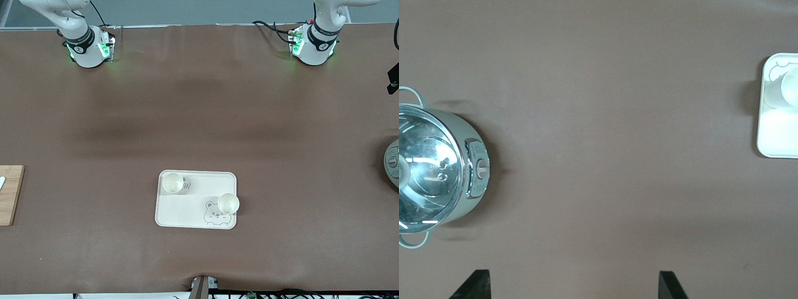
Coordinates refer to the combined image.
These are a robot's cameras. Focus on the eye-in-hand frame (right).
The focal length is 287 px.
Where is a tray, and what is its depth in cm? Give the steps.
Position in the image: (789, 139)
Edges: (791, 53), (791, 157)
Apparent size = 157 - 53 = 104 px
True size ≈ 22.4 cm
Depth = focal length * true size / apparent size = 287 * 22.4 / 104 = 61.8 cm
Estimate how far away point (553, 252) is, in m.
0.673
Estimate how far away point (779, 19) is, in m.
0.607
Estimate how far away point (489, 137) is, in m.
0.654
